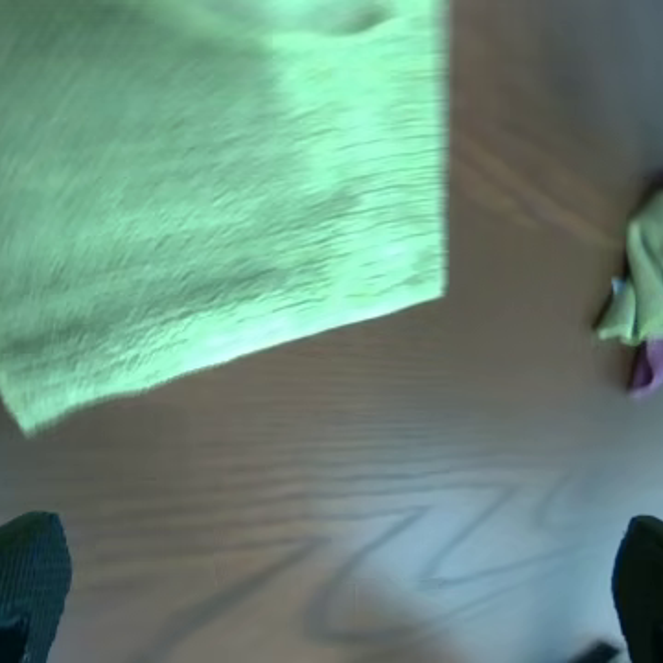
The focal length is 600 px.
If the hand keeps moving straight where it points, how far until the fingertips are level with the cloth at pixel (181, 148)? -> 14.4 centimetres
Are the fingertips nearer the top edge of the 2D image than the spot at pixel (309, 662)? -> yes
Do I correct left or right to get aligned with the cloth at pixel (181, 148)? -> left
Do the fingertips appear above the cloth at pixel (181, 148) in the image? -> no
